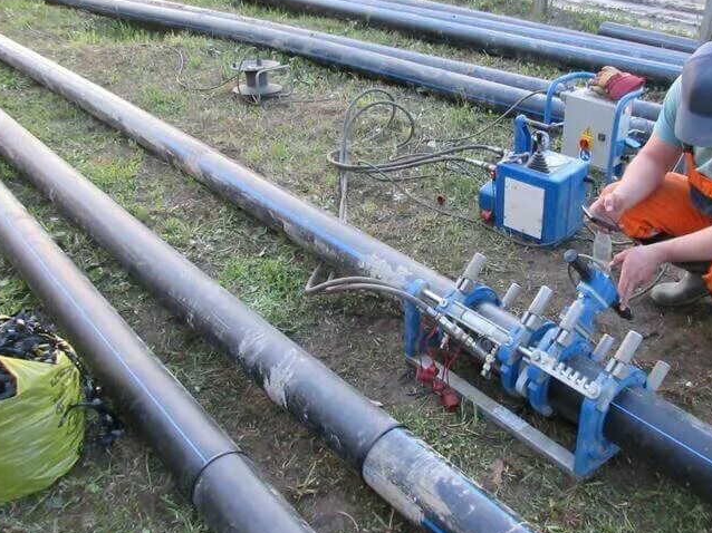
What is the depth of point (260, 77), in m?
5.03
